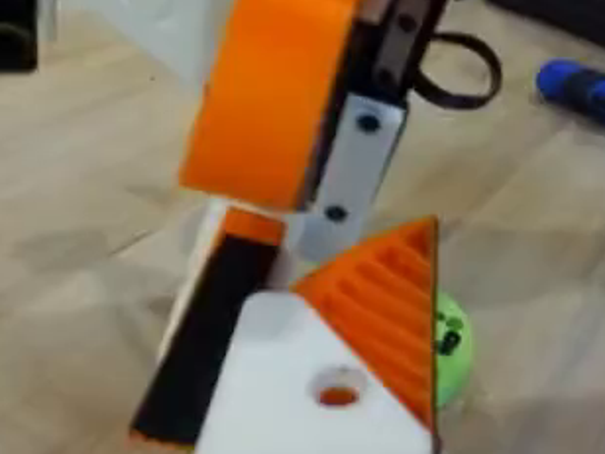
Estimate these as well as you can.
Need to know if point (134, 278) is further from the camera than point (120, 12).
Yes
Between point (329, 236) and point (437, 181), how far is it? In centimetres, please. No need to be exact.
28 centimetres
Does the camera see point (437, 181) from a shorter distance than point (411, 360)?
No
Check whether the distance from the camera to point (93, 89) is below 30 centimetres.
No
